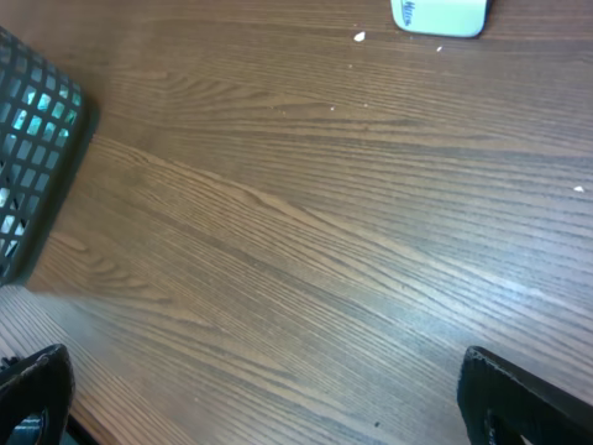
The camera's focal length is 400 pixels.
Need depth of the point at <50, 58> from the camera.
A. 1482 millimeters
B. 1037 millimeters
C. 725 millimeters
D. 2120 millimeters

C.

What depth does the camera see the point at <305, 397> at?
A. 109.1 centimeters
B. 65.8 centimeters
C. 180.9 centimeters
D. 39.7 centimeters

D.

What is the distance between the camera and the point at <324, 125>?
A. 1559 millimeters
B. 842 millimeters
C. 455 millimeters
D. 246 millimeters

C.

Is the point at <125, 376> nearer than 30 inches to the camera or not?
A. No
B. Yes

B.

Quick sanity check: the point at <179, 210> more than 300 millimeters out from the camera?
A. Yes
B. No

A.

